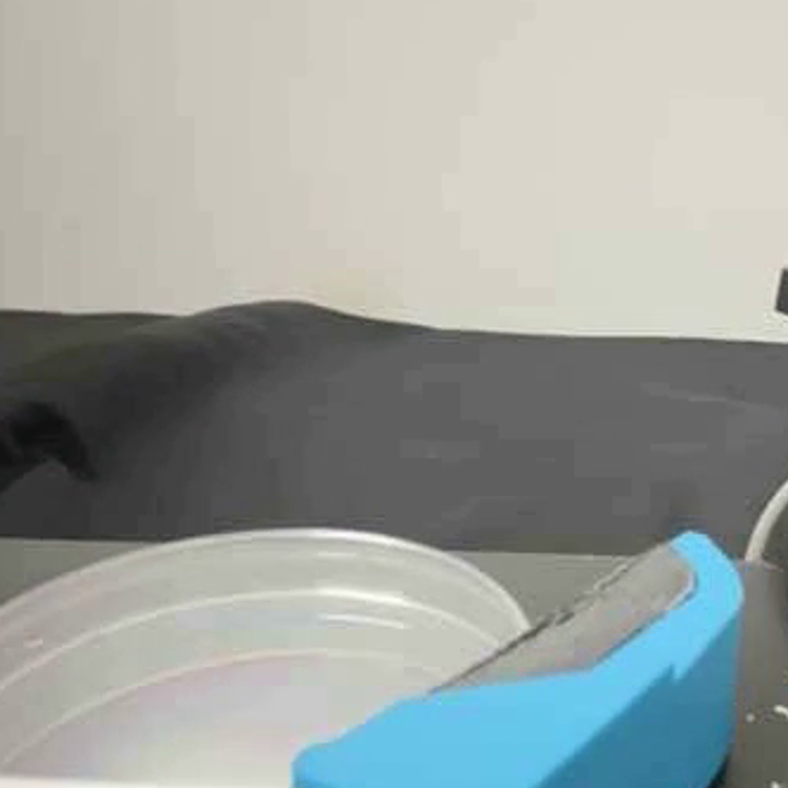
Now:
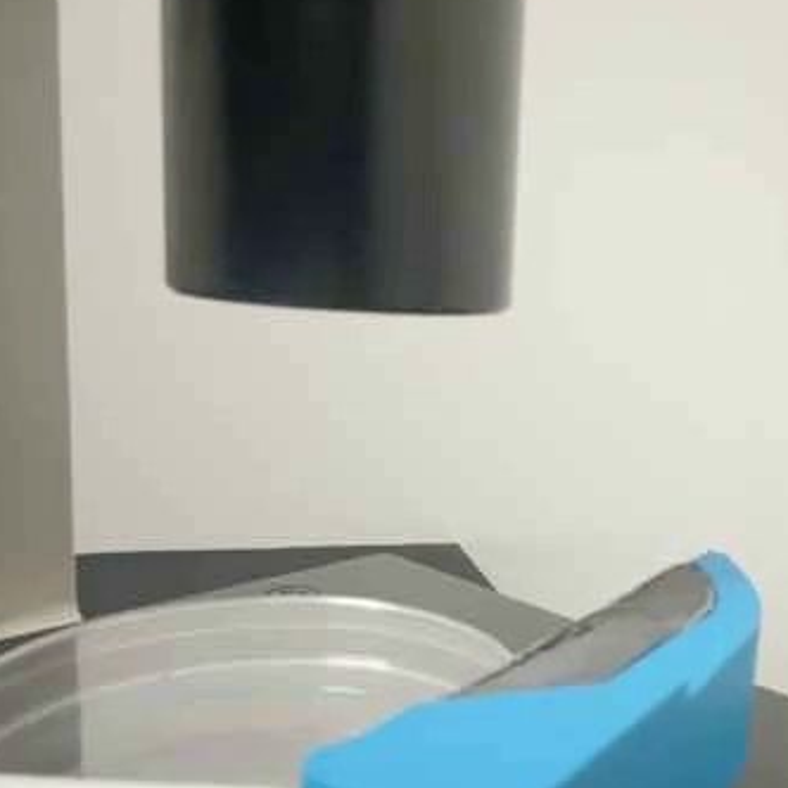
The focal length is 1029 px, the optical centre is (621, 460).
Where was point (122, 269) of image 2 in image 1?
[725, 115]
